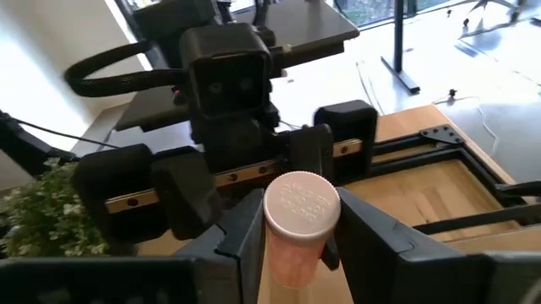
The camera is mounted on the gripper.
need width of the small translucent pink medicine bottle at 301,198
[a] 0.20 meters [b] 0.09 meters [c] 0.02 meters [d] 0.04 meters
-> c
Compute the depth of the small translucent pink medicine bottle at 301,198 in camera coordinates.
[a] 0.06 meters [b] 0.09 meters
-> b
